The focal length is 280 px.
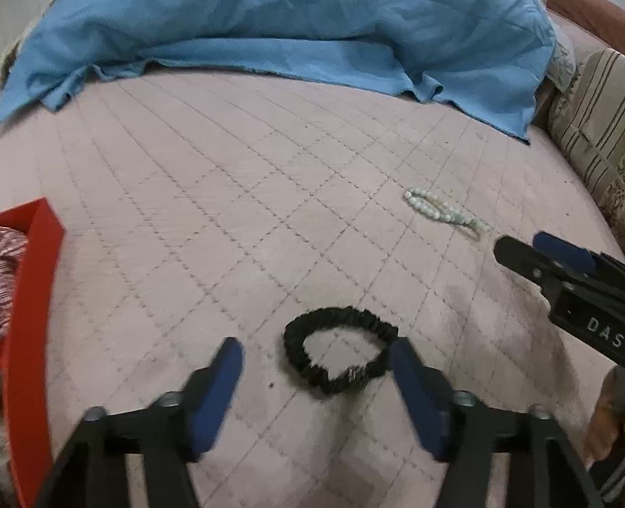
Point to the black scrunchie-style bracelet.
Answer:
(341, 356)

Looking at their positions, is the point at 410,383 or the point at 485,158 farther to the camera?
the point at 485,158

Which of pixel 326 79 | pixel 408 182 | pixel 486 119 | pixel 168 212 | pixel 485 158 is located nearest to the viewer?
pixel 168 212

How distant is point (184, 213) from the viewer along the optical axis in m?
0.170

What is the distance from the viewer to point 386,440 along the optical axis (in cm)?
11.7

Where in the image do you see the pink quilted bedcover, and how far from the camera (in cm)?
(228, 218), 17.4 cm

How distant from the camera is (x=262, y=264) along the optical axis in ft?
0.528

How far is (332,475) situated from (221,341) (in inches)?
3.41

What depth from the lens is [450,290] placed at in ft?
0.574

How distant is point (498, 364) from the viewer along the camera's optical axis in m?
0.149

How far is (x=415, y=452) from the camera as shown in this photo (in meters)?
0.114

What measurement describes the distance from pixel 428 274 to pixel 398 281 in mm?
26

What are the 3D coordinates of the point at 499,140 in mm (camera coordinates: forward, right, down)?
(332, 278, -175)

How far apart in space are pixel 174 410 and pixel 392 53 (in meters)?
0.474

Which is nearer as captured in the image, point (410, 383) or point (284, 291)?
point (410, 383)

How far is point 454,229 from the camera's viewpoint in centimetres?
20.8

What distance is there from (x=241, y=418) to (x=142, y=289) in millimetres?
89

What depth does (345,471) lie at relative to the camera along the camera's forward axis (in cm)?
10.5

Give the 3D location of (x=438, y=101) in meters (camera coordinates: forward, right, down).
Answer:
(0.353, 0.189, -0.234)
